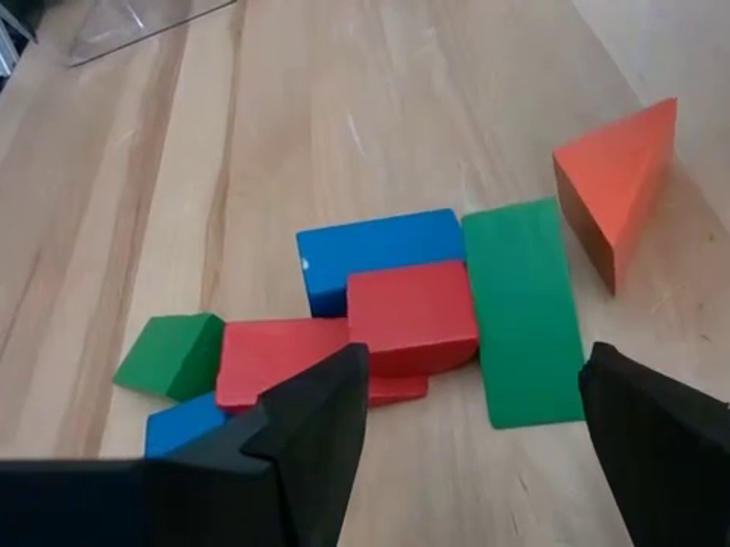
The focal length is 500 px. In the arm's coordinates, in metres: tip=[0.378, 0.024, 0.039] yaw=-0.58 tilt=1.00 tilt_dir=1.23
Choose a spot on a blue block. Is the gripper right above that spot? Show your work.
Blue block: at (379, 243)
Where the gripper would land: (521, 417)
Error right in the image ≈ -0.041 m
Error up in the image ≈ 0.063 m
Image right, in the arm's axes = (cos(yaw), sin(yaw)) = (cos(-0.58), sin(-0.58)) = (0.836, -0.548)
Image up, in the arm's axes = (-sin(yaw), cos(yaw)) = (0.548, 0.836)
Move = error right × image right + error up × image up = -0.041 × (0.836, -0.548) + 0.063 × (0.548, 0.836) = (0.000, 0.075) m
Target = tip + move = (0.378, 0.024) + (0.000, 0.075) = (0.378, 0.099) m
Length of the move = √(0.000² + 0.075²) = 0.075 m
Lined up (within 0.02 m)? 0.075 ≥ 0.02, so no
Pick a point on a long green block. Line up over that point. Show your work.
Long green block: at (523, 310)
Where the gripper would land: (521, 417)
Error right in the image ≈ 0.006 m
Error up in the image ≈ 0.027 m
Image right, in the arm's axes = (cos(yaw), sin(yaw)) = (cos(-0.58), sin(-0.58)) = (0.836, -0.548)
Image up, in the arm's axes = (-sin(yaw), cos(yaw)) = (0.548, 0.836)
Move = error right × image right + error up × image up = 0.006 × (0.836, -0.548) + 0.027 × (0.548, 0.836) = (0.020, 0.019) m
Target = tip + move = (0.378, 0.024) + (0.020, 0.019) = (0.398, 0.043) m
Length of the move = √(0.020² + 0.019²) = 0.028 m
Lined up before moving (within 0.02 m)? 0.028 ≥ 0.02, so no
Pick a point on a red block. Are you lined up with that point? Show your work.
Red block: at (409, 315)
Where the gripper would land: (521, 417)
Error right in the image ≈ -0.026 m
Error up in the image ≈ 0.027 m
Image right, in the arm's axes = (cos(yaw), sin(yaw)) = (cos(-0.58), sin(-0.58)) = (0.836, -0.548)
Image up, in the arm's axes = (-sin(yaw), cos(yaw)) = (0.548, 0.836)
Move = error right × image right + error up × image up = -0.026 × (0.836, -0.548) + 0.027 × (0.548, 0.836) = (-0.007, 0.037) m
Target = tip + move = (0.378, 0.024) + (-0.007, 0.037) = (0.371, 0.061) m
Length of the move = √((-0.007)² + 0.037²) = 0.038 m
Lined up (within 0.02 m)? 0.038 ≥ 0.02, so no
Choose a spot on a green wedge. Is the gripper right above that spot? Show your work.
Green wedge: at (171, 354)
Where the gripper would land: (521, 417)
Error right in the image ≈ -0.116 m
Error up in the image ≈ 0.027 m
Image right, in the arm's axes = (cos(yaw), sin(yaw)) = (cos(-0.58), sin(-0.58)) = (0.836, -0.548)
Image up, in the arm's axes = (-sin(yaw), cos(yaw)) = (0.548, 0.836)
Move = error right × image right + error up × image up = -0.116 × (0.836, -0.548) + 0.027 × (0.548, 0.836) = (-0.082, 0.086) m
Target = tip + move = (0.378, 0.024) + (-0.082, 0.086) = (0.296, 0.110) m
Length of the move = √((-0.082)² + 0.086²) = 0.119 m
Lined up (within 0.02 m)? 0.119 ≥ 0.02, so no
